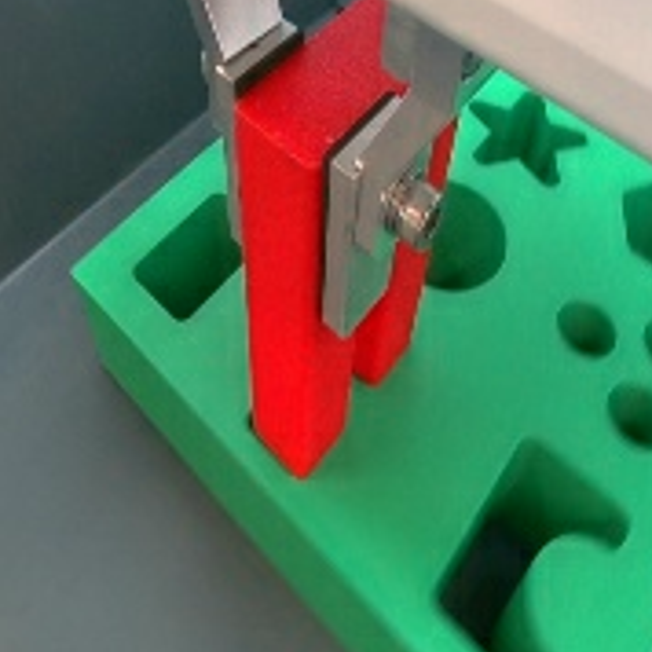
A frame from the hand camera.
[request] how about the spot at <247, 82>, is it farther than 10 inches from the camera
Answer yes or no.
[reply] No.
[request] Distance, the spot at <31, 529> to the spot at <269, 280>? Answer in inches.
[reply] 6 inches.
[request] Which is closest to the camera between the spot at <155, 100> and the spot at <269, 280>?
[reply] The spot at <269, 280>.
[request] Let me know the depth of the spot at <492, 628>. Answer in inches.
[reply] 9 inches.
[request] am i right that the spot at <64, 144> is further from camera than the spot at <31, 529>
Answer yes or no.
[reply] Yes.
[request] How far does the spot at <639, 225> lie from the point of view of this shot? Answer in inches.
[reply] 11 inches.
